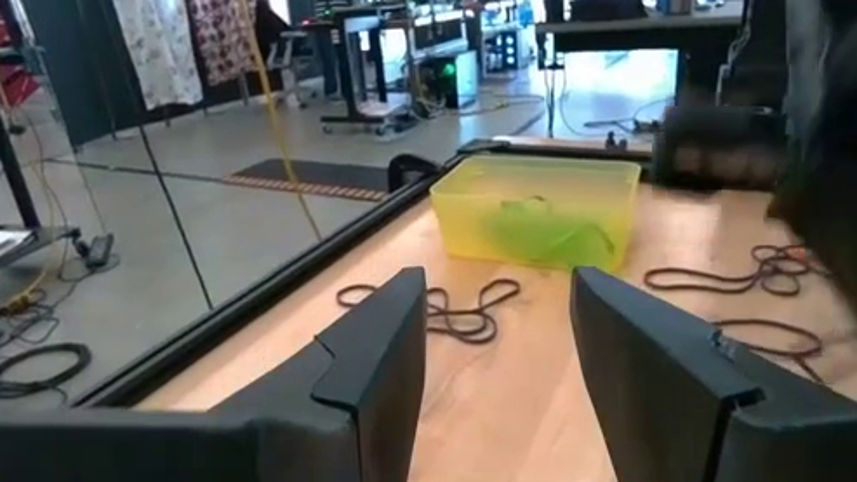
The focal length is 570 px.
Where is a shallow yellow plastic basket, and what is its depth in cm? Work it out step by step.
Location: (531, 211)
Edge pixels: (432, 206), (634, 216)
Size in pixels = √((634 − 432)² + (216 − 206)²) = 202 px
Real size ≈ 18.1 cm
Distance = focal length × real size / size in pixels = 570 × 18.1 / 202 = 51.1 cm
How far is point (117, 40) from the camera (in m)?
4.659
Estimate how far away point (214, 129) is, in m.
5.036
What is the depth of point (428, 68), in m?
4.825
